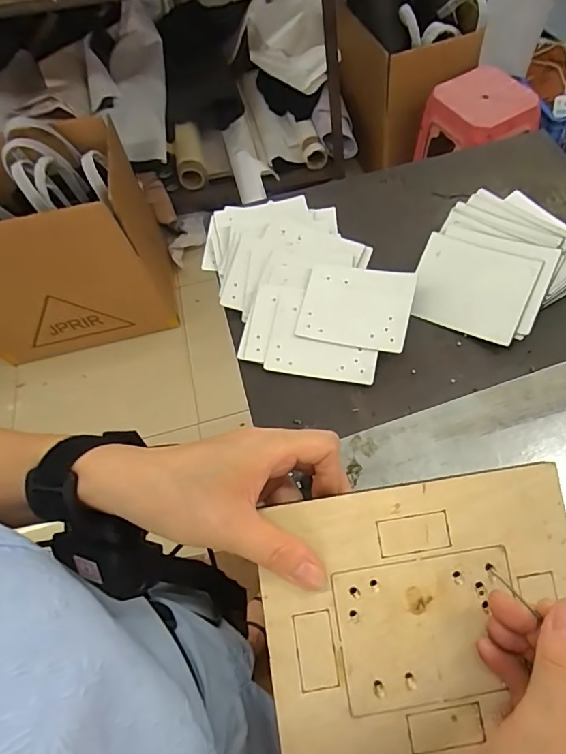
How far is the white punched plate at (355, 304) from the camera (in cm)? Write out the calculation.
Edges: (303, 296), (410, 314)
True size ≈ 10.0 cm
Apparent size = sqrt((410 - 303)^2 + (314 - 296)^2) = 109 px
Focal length ≈ 470 px
Depth = focal length * true size / apparent size = 470 * 10.0 / 109 = 43.1 cm
